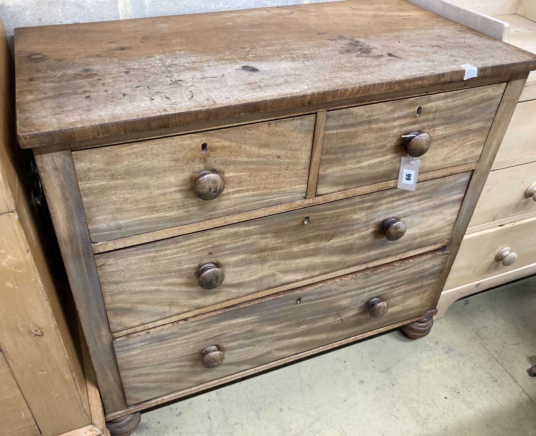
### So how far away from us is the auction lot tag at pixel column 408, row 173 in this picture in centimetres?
About 157 cm

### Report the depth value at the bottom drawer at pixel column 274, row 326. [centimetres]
About 171 cm

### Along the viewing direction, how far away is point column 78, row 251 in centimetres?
About 137 cm

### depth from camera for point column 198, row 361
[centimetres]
About 167 cm

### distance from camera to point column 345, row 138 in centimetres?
About 146 cm

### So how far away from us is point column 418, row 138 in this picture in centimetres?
About 149 cm

